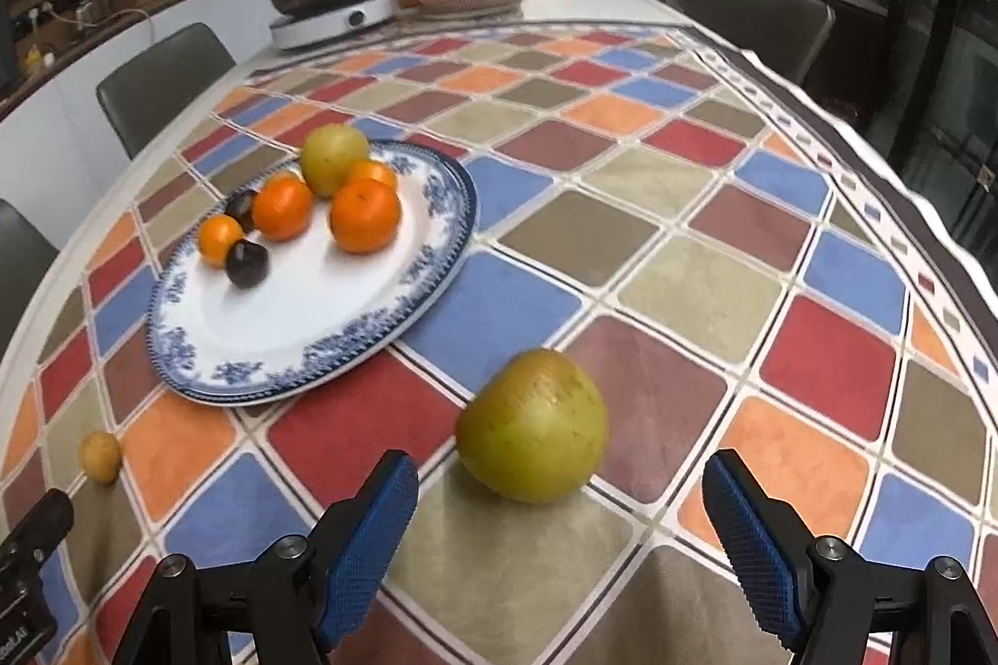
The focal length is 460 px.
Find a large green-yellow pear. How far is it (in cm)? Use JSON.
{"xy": [533, 425], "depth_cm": 12.4}
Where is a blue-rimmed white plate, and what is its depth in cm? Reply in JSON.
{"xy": [273, 346], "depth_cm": 18.7}
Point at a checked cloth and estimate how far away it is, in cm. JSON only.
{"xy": [702, 264], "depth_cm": 22.8}
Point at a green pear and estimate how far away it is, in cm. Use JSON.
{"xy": [334, 159], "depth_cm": 23.8}
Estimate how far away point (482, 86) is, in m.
0.39
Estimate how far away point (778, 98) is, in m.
0.40
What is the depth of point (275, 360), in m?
0.18
